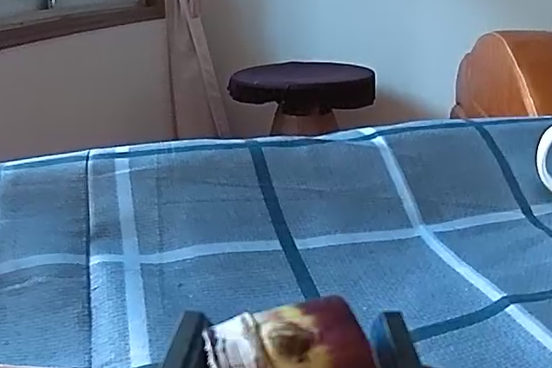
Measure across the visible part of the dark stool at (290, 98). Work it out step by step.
Physical span ≈ 55.6 cm
Edges: (233, 98), (374, 98)
Span in the image = 374 − 233 = 141 px
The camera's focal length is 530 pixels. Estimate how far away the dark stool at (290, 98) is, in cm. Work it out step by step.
Distance = focal length × physical span / span in the image = 530 × 55.6 / 141 = 209.0 cm
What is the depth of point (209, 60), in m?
2.374
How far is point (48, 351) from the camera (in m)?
0.259
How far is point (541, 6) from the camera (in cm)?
213.7
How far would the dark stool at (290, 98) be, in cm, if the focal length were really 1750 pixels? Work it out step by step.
Distance = focal length × physical span / span in the image = 1750 × 55.6 / 141 = 690.1 cm
